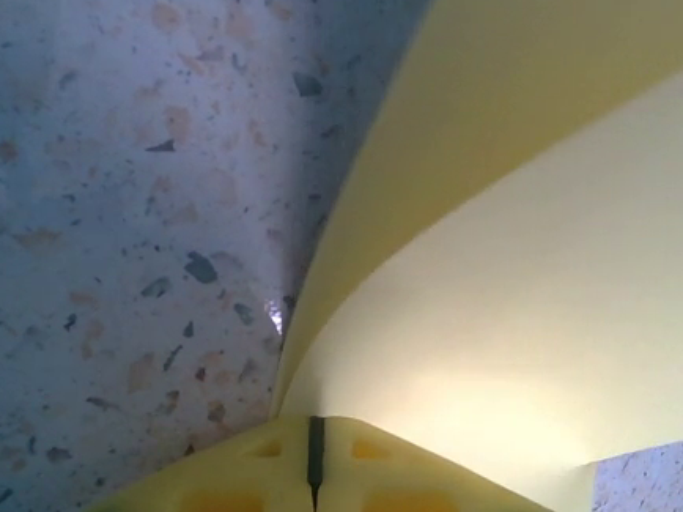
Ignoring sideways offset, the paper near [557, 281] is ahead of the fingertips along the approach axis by 1.5 centimeters.
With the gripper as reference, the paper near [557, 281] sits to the right.
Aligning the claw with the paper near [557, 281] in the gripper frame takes 3.8 centimeters to the right and 2.1 centimeters up.
